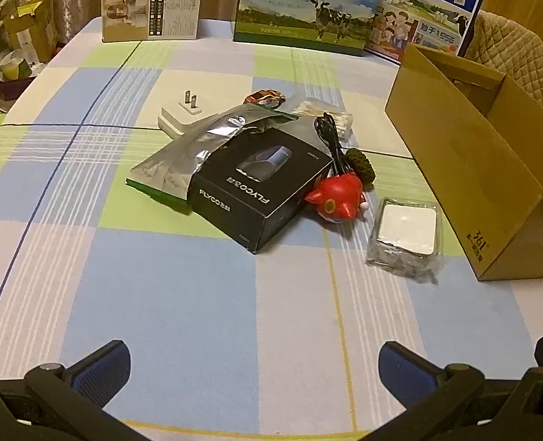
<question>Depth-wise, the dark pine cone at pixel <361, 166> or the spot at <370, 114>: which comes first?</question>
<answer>the dark pine cone at pixel <361, 166></answer>
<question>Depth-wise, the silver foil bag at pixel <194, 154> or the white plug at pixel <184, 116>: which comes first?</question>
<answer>the silver foil bag</answer>
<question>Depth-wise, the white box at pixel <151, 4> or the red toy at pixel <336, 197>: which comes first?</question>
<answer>the red toy</answer>
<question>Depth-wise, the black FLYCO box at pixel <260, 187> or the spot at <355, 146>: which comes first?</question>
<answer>the black FLYCO box at pixel <260, 187></answer>
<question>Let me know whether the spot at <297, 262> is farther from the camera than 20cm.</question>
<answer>yes</answer>
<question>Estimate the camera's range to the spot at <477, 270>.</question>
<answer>37.3cm</answer>
